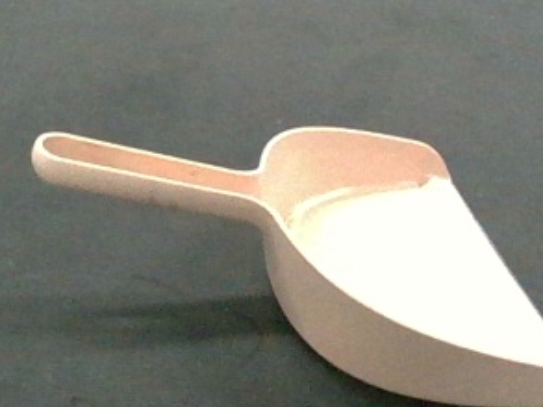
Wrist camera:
Of pixel 371,322 and the tray at 390,271, the one farther from the camera is the tray at 390,271.
Of pixel 319,259 and pixel 454,87, the one farther from the camera is pixel 454,87.
Of pixel 47,4 and pixel 182,98, the one farther from the camera is pixel 47,4.
The photo places pixel 225,258 at a depth of 0.47 m.
distance from pixel 371,322 to the tray at 390,271 is roughly 0.12 m
Pixel 193,317 has a depth from the camera of 0.42 m.
Measured point to point, pixel 182,98 and pixel 193,317 are 0.31 m apart.
In the real scene, pixel 454,87 and pixel 319,259 are separated by 0.37 m, point to point.
